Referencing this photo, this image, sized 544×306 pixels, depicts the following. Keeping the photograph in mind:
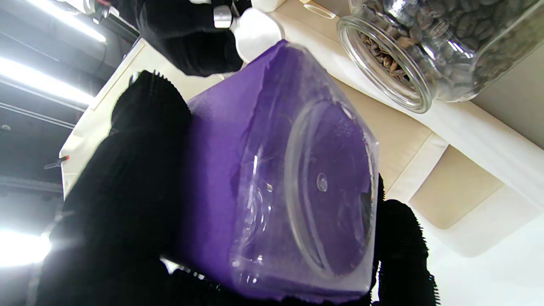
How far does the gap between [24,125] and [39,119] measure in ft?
0.541

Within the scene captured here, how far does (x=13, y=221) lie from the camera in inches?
83.16

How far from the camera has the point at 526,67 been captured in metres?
0.252

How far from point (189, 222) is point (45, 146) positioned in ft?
12.185

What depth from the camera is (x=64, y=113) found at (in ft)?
9.583

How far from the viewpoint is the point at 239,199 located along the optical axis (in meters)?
0.061

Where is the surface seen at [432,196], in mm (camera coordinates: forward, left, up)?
(368, -265, -54)

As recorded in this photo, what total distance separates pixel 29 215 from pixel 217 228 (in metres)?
3.185

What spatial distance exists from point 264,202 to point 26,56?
14.394 ft

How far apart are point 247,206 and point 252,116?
2.5 centimetres

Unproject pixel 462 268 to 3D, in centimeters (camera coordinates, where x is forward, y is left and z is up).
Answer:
(32.2, -27.7, -14.9)

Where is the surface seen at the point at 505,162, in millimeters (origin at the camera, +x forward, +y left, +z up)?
(339, -355, 1)

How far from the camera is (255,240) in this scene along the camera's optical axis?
2.34 inches

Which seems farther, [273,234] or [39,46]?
[39,46]

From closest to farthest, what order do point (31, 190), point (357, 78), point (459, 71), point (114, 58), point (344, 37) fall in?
point (459, 71)
point (344, 37)
point (357, 78)
point (31, 190)
point (114, 58)

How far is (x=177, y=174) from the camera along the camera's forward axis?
74 mm

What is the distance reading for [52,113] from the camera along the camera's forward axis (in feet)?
9.210

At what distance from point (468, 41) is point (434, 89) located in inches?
1.26

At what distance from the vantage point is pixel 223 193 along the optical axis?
0.209 ft

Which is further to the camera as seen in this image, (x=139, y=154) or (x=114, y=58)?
(x=114, y=58)

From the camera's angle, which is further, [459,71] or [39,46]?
[39,46]

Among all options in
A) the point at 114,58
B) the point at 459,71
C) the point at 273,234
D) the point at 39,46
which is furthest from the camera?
the point at 114,58

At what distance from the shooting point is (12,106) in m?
2.510
